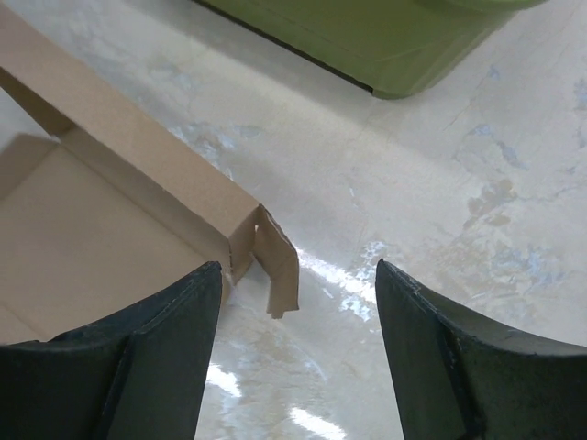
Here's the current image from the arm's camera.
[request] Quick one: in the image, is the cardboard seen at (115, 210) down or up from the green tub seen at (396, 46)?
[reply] down
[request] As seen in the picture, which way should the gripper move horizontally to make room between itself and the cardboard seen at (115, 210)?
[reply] right
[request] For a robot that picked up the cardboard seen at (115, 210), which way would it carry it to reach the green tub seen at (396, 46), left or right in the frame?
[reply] right
